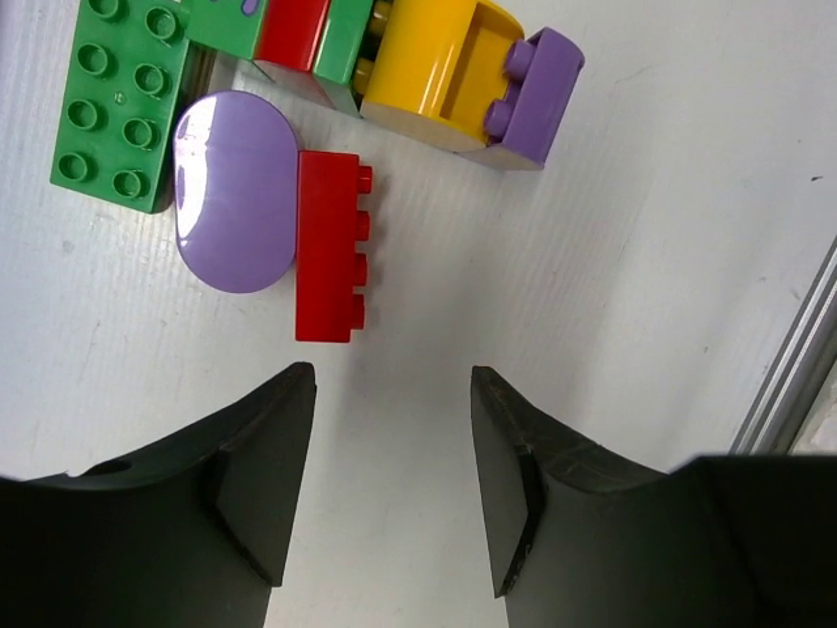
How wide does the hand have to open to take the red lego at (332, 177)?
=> 0.019 metres
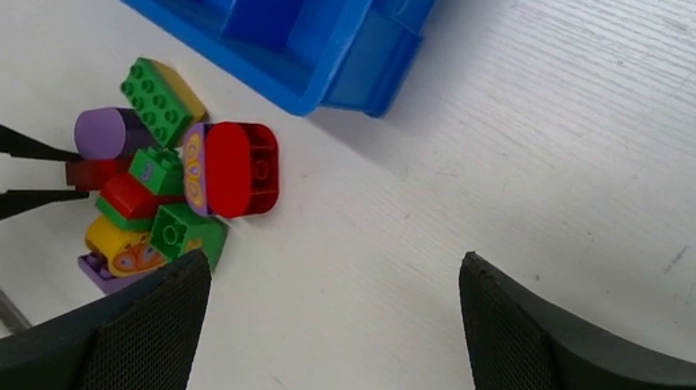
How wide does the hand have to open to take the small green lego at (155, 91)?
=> 0.039 metres
